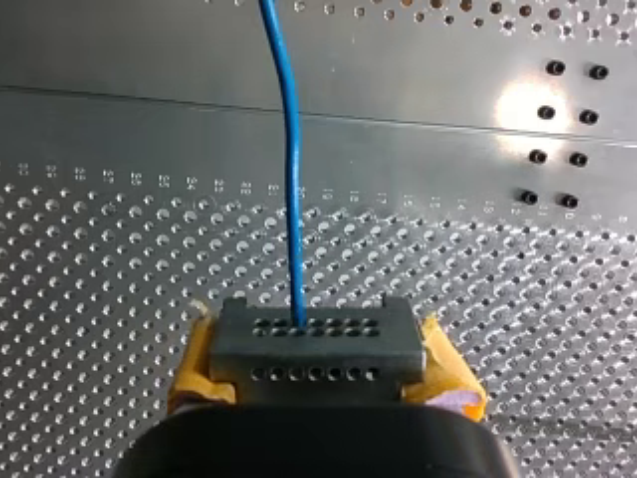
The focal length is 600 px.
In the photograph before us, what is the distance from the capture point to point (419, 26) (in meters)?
0.410

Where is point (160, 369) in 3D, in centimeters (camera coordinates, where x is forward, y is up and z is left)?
(47.7, -10.5, 12.7)

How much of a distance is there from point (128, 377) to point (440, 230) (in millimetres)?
274

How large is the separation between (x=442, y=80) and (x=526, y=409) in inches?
10.87

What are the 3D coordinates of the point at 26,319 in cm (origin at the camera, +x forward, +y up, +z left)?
(46.3, -6.3, 22.7)

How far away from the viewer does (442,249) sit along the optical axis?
45.7cm

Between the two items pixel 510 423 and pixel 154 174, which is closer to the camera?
pixel 154 174

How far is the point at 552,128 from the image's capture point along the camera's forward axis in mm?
432

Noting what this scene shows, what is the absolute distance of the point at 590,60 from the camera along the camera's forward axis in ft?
1.377

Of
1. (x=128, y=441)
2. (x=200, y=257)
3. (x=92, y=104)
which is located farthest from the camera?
(x=128, y=441)

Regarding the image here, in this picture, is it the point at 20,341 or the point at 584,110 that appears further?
the point at 20,341

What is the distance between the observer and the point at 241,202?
442mm

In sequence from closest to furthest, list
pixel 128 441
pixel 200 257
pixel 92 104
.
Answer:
pixel 92 104, pixel 200 257, pixel 128 441

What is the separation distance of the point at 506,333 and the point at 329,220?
0.169 metres

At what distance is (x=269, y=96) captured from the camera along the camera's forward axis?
420 mm

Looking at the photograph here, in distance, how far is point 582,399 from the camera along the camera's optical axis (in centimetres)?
49.5

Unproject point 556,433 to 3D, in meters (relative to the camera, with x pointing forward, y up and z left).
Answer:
(0.503, -0.162, -0.199)

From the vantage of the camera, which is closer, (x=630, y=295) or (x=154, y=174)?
(x=154, y=174)

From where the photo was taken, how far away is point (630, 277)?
0.467m

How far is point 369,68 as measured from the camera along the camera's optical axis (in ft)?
1.369

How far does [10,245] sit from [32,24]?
159 mm

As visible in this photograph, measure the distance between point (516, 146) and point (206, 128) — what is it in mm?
222

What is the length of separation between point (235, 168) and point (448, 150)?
15.4 centimetres
